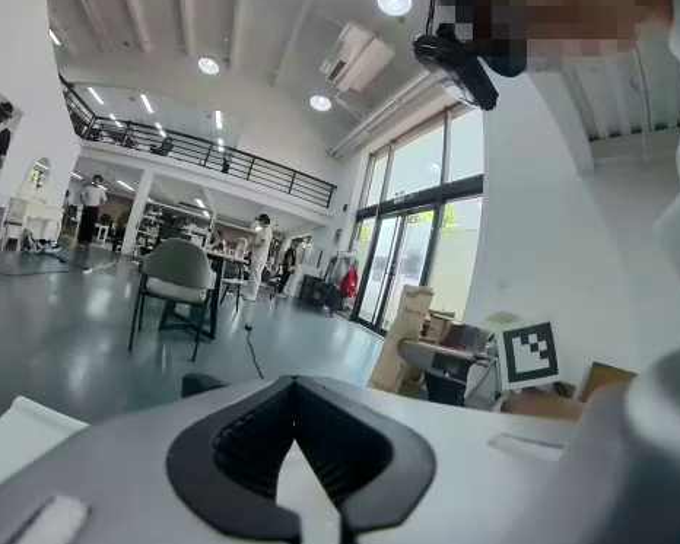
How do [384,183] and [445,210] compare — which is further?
[384,183]

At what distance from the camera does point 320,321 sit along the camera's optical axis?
3939mm

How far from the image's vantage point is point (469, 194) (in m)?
3.146

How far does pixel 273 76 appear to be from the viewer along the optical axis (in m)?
4.920

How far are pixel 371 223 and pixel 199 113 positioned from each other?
651.9 cm

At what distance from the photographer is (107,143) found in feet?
10.875

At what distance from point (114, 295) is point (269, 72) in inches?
268.42

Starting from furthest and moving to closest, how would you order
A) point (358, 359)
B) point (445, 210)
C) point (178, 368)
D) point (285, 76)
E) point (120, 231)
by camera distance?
point (285, 76) > point (120, 231) > point (445, 210) > point (358, 359) > point (178, 368)

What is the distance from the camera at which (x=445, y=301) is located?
3.169 meters

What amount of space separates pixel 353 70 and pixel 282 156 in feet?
10.112

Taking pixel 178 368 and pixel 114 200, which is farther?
pixel 114 200

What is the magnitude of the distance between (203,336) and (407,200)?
4096 millimetres

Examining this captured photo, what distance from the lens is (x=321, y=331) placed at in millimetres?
3225

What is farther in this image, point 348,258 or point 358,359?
point 348,258

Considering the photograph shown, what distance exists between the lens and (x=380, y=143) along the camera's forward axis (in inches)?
211.71

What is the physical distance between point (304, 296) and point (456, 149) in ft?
16.041

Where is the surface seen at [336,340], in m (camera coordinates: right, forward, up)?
(-0.035, 3.018, -0.956)

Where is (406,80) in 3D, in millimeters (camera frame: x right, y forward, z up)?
(1679, 4078, 4245)

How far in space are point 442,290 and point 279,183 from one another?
5.091m

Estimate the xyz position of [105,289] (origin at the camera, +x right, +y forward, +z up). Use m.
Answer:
(-2.570, 1.615, -0.210)

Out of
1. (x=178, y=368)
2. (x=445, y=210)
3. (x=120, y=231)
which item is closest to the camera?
(x=178, y=368)

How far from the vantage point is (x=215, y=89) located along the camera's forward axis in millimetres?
4679

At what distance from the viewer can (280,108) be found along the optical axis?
5.658m
